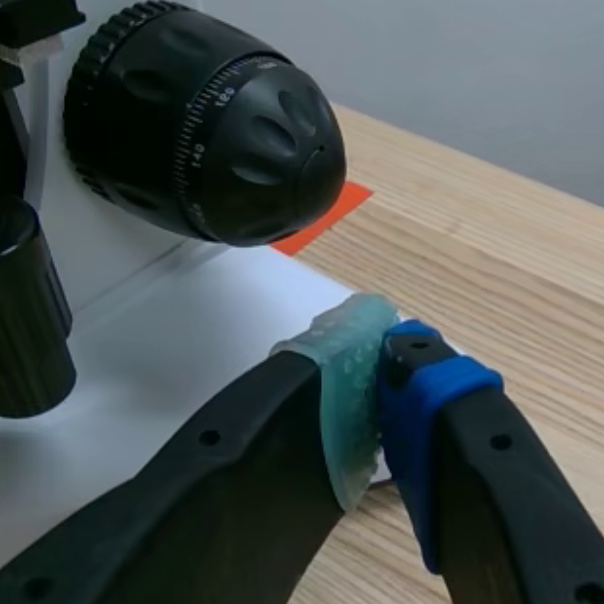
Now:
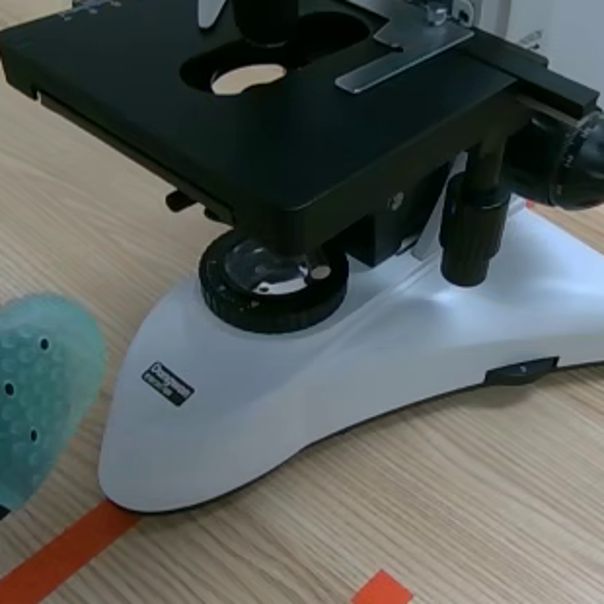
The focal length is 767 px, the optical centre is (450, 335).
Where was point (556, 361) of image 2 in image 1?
hidden
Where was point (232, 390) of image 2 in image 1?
out of view
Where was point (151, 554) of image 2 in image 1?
out of view
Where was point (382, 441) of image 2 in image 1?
out of view
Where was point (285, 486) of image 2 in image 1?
out of view
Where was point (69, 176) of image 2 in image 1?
out of view
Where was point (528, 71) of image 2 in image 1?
out of view
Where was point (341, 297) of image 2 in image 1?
out of view
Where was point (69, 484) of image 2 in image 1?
out of view
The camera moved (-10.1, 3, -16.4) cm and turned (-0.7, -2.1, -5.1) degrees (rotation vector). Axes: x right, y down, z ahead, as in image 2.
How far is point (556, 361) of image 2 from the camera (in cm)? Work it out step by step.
In image 1: hidden, so can't triangulate
Depth by eye ≈ 41.7 cm
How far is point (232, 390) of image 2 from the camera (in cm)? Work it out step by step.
In image 1: out of view, so can't triangulate
Depth by eye ≈ 31.7 cm
